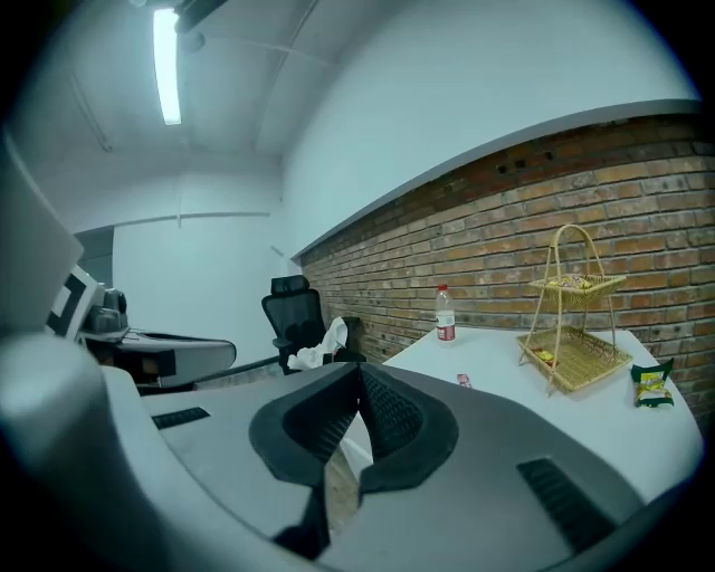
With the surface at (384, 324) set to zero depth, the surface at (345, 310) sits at 0.36 metres.
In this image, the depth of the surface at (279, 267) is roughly 2.14 metres.
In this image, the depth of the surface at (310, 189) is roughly 1.41 metres.
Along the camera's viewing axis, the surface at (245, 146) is 1.77 metres out.
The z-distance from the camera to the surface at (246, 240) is 1.90 metres.
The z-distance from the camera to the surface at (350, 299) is 1.35 metres.
